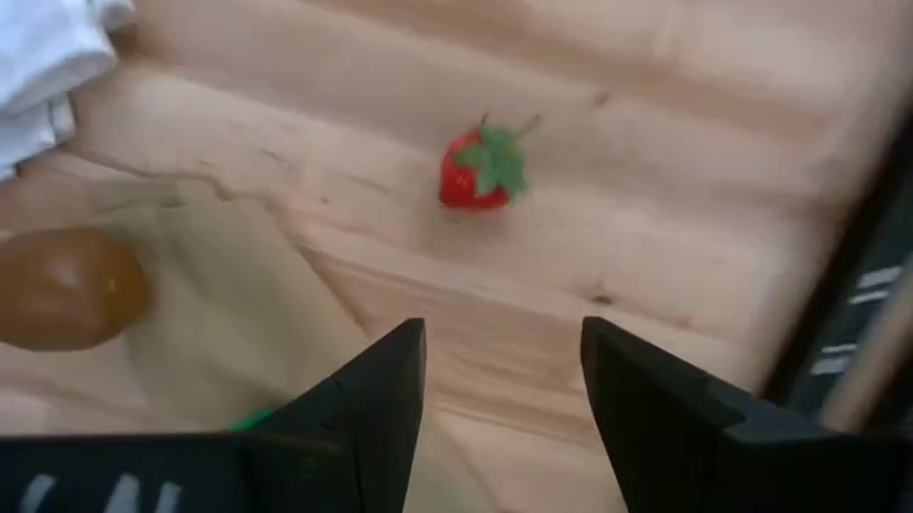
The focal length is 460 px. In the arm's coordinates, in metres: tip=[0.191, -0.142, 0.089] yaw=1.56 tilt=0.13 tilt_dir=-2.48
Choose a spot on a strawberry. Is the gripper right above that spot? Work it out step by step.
Strawberry: at (480, 168)
Where the gripper would land: (508, 240)
Gap right in the picture ≈ -0.012 m
Gap up in the picture ≈ 0.033 m
Picture right, in the arm's axes = (cos(yaw), sin(yaw)) = (cos(1.56), sin(1.56)) = (0.011, 1.000)
Picture up, in the arm's axes = (-sin(yaw), cos(yaw)) = (-1.000, 0.011)
Move = gap right × picture right + gap up × picture up = -0.012 × (0.011, 1.000) + 0.033 × (-1.000, 0.011) = (-0.033, -0.012) m
Goal = tip + move = (0.191, -0.142) + (-0.033, -0.012) = (0.158, -0.154) m
Length of the move = √((-0.033)² + (-0.012)²) = 0.035 m
Lined up (within 0.02 m)? 0.035 ≥ 0.02, so no
